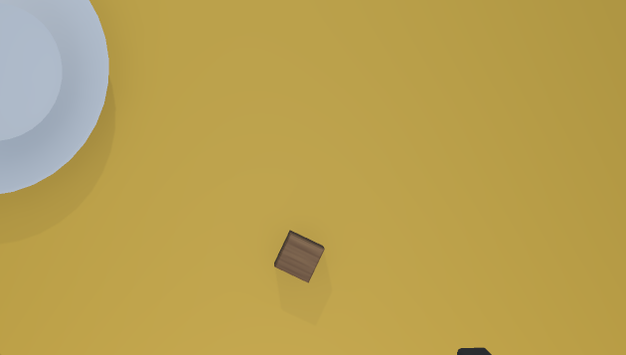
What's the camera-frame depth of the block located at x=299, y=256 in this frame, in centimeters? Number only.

35.4

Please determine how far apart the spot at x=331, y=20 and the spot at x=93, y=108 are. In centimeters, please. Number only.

18.0

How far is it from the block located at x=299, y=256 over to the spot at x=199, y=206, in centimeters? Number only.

8.1

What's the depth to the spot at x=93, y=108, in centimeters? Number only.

33.9

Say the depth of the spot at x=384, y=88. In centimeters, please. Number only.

37.0

